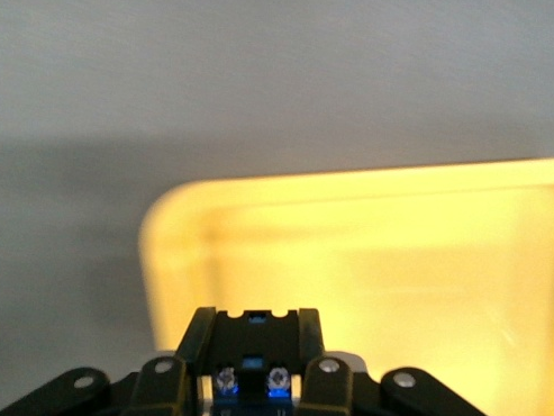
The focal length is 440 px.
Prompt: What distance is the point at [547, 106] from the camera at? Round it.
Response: 24 cm

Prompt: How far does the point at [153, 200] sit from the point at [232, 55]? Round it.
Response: 9 cm

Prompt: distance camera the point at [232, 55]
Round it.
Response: 23 cm

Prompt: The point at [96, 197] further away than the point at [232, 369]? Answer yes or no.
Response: yes

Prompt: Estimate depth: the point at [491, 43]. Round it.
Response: 23 cm

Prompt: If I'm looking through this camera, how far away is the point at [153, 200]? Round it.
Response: 25 cm

